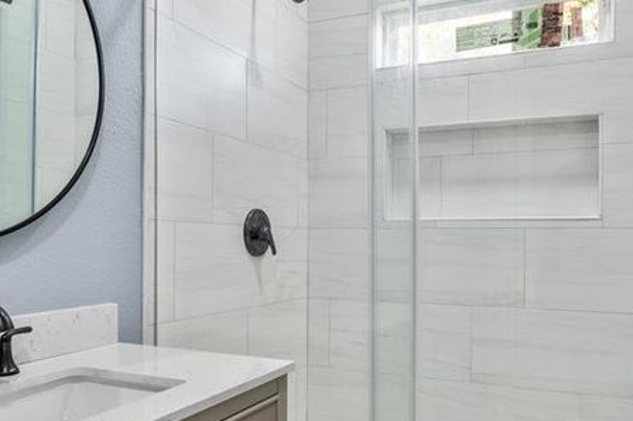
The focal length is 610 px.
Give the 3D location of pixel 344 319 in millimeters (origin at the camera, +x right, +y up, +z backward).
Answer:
(93, -366, -2012)

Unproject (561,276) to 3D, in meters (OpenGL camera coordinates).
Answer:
(0.83, -0.22, -2.03)

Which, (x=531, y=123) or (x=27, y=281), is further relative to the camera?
(x=531, y=123)

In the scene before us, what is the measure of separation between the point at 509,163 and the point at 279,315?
0.95m

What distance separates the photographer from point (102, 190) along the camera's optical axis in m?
1.62

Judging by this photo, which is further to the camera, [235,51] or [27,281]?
[235,51]

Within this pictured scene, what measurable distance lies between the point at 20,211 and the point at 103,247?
0.27 metres

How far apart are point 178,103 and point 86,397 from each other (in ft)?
2.98

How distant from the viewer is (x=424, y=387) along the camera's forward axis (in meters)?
2.16

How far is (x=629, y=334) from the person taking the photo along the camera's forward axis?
1.95m

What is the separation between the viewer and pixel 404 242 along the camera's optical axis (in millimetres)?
1674

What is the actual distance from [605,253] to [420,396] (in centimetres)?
80

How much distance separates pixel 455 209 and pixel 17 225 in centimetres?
139

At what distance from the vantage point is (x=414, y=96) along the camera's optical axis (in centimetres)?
169

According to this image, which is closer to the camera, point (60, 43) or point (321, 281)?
point (60, 43)

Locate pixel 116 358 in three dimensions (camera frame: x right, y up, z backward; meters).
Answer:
(-0.46, -0.34, -1.40)

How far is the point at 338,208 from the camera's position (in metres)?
1.99

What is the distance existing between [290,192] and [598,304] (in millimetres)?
1088

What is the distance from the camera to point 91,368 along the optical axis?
4.24 feet

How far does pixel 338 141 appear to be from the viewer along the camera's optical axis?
78.2 inches

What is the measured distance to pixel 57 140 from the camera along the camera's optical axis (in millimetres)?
1483
